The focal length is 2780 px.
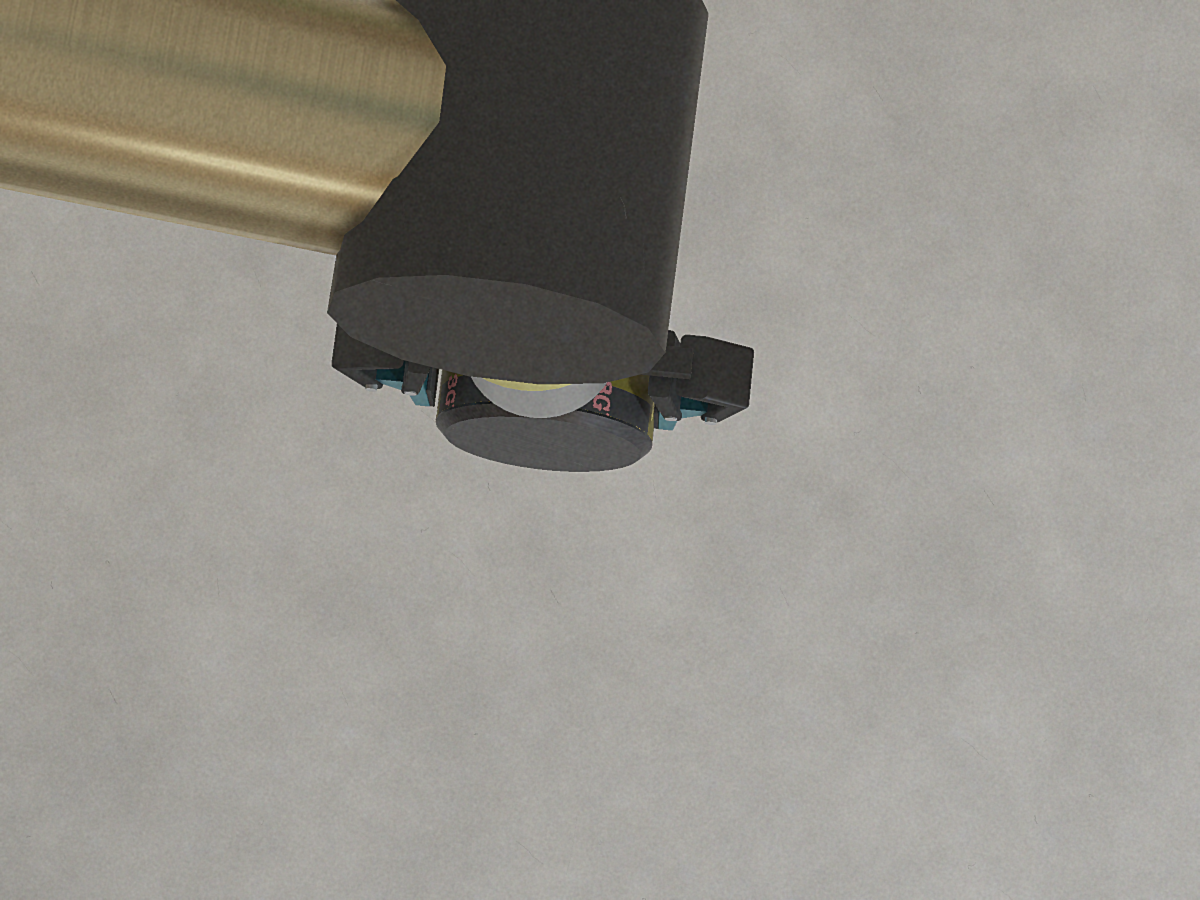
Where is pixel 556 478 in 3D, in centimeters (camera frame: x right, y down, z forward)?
(-2.2, 1.4, 137.9)

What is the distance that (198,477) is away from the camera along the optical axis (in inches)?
54.37

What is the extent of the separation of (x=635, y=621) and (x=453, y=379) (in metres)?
0.321

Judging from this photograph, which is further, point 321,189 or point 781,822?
point 781,822

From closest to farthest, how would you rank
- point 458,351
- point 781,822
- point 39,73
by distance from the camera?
point 39,73
point 458,351
point 781,822

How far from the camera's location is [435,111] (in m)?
0.793

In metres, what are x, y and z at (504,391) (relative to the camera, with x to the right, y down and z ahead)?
(-0.034, -0.021, 0.983)

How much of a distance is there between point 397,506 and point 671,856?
0.219 m

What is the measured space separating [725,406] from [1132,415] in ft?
1.379

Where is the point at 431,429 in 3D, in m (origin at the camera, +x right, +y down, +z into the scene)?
(-0.084, -0.010, 1.386)

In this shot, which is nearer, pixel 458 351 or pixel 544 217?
pixel 544 217

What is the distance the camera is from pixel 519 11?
2.612 ft

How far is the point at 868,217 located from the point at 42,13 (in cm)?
70.5

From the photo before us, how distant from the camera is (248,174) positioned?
790 millimetres

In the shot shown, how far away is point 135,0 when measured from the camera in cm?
77.9

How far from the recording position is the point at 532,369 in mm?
855

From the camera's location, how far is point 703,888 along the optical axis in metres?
1.326

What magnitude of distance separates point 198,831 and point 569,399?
438mm

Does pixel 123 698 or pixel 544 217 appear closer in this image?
pixel 544 217

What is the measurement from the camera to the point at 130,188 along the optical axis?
795mm

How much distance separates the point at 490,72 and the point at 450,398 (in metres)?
0.290

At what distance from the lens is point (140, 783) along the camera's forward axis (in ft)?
4.402

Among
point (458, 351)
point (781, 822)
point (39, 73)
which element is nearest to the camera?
point (39, 73)
